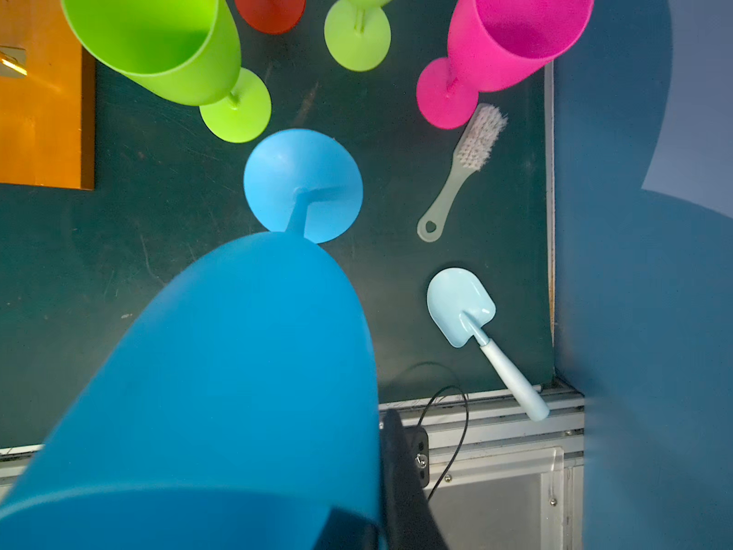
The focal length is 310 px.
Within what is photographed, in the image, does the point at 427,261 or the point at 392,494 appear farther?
the point at 427,261

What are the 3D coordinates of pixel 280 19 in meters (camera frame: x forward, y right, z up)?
(0.322, -0.094, 0.260)

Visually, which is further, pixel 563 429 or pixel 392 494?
pixel 563 429

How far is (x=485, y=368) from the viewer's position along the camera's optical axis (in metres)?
0.400

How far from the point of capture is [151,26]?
0.715 feet

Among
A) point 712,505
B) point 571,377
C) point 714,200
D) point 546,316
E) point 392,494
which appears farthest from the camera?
point 571,377

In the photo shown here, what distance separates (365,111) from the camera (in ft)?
1.137

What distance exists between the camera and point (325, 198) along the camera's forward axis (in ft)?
0.578

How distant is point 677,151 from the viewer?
10.88 inches

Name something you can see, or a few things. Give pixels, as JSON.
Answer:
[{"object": "blue wine glass", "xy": [224, 381]}]

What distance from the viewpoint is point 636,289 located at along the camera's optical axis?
0.329m

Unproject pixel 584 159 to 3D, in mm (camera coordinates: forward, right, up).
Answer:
(374, 273, 135)

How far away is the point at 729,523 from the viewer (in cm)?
27.2

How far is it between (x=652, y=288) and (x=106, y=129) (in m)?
0.588

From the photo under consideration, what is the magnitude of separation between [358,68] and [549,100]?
243 millimetres

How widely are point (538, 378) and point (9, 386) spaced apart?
2.018 feet

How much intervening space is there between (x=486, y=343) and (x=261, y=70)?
0.391m

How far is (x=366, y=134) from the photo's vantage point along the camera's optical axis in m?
0.350
